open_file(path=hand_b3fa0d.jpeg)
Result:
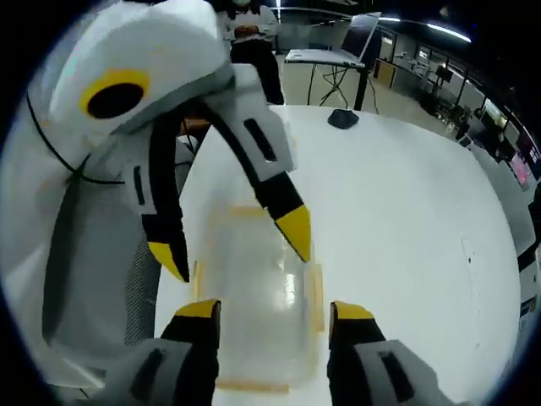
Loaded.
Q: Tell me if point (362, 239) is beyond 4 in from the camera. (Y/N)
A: Y
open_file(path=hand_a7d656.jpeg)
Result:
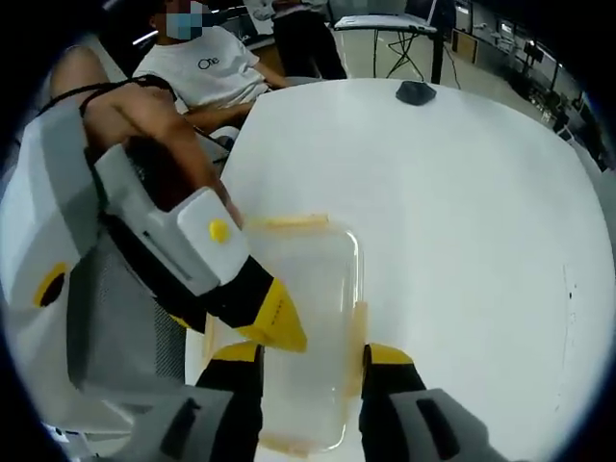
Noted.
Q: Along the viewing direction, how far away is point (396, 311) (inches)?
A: 6.9
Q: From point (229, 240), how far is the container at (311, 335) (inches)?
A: 5.9
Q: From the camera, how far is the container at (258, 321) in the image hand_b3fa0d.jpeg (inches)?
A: 7.4
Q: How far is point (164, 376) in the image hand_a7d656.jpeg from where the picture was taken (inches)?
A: 7.1
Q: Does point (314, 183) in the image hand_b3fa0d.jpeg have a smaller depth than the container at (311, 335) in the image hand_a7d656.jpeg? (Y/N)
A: N
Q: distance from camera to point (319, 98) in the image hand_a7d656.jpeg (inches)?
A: 12.9
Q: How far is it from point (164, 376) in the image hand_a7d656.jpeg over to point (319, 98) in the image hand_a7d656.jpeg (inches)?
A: 21.3
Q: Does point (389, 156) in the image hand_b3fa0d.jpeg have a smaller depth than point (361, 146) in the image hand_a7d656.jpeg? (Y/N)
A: N
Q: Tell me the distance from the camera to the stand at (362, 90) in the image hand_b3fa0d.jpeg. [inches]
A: 23.1
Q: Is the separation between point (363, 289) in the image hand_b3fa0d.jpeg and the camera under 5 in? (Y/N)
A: N
